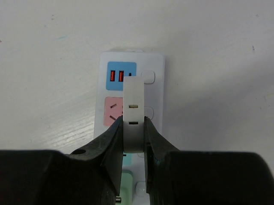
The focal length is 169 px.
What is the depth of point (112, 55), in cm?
19.5
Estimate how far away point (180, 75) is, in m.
0.222
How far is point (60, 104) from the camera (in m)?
0.226
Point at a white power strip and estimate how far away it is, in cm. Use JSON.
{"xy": [156, 68], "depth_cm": 19.4}
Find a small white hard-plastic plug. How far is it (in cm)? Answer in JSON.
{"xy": [133, 100], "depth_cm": 13.5}
